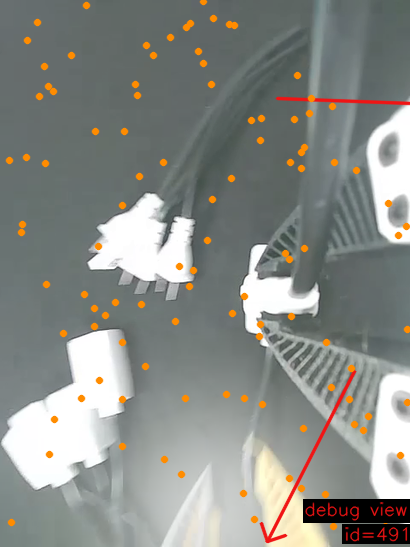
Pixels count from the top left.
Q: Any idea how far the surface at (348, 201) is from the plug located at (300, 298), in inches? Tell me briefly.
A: It comes to 1.6 in.
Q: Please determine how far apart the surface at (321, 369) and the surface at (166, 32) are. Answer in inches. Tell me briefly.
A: About 9.5 in apart.
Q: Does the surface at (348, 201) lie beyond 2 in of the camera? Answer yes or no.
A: yes
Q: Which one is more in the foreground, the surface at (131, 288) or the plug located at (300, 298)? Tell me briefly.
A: The plug located at (300, 298) is closer.
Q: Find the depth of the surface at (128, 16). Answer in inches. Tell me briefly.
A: Looks like 10.2 in.
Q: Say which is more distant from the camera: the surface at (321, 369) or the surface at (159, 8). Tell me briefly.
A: The surface at (159, 8) is farther.
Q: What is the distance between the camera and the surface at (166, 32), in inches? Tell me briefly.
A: Roughly 9.8 in.
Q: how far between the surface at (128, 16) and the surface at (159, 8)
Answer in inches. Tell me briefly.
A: I'd say 0.9 in.
